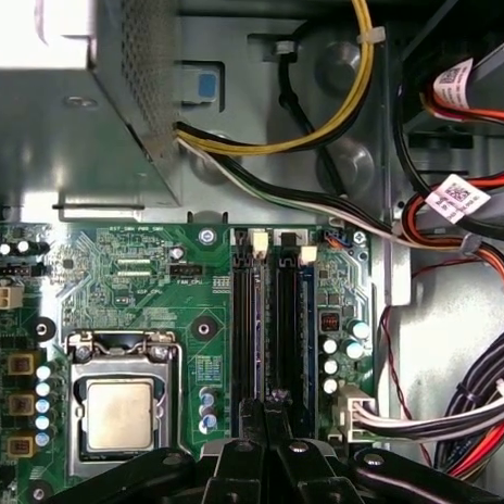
### What's the z-distance of the square silver processor at (x=121, y=405) from the camera? Answer in a sentence.
The square silver processor at (x=121, y=405) sits about 8 inches away.

